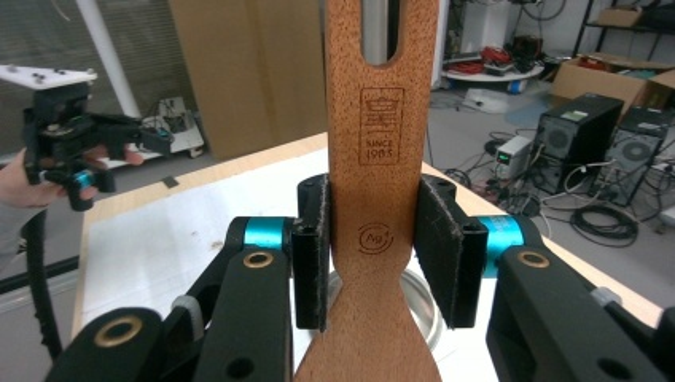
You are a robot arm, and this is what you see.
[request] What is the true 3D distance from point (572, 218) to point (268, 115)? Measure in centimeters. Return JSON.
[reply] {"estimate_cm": 163}
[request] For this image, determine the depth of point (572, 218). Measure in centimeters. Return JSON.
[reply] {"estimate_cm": 147}
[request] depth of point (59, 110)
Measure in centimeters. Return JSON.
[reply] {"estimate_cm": 35}
